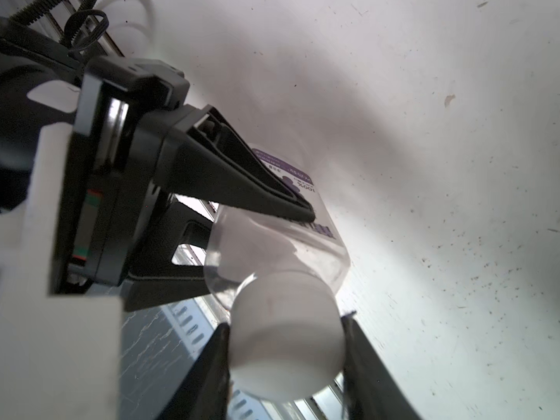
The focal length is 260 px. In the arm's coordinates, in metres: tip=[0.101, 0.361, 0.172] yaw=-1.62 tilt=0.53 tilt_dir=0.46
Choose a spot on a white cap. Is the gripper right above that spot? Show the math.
White cap: pixel (287, 343)
Where the gripper would land: (288, 334)
Offset right in the picture: about 0.005 m
Offset up in the picture: about 0.007 m, ignoring height (the point only appears below the landing spot because of the viewpoint)
Picture right, in the arm's axes = (cos(yaw), sin(yaw)) = (cos(-1.62), sin(-1.62)) = (-0.049, -0.999)
Picture up, in the arm's axes = (-sin(yaw), cos(yaw)) = (0.999, -0.049)
Move = offset right * picture right + offset up * picture up = 0.005 * (-0.049, -0.999) + 0.007 * (0.999, -0.049) = (0.007, -0.005) m
New position = tip + move = (0.101, 0.361) + (0.007, -0.005) = (0.108, 0.356) m
Distance to move = sqrt(0.007^2 + (-0.005)^2) = 0.009 m
Lined up (within 0.02 m)? 0.009 < 0.02, so yes
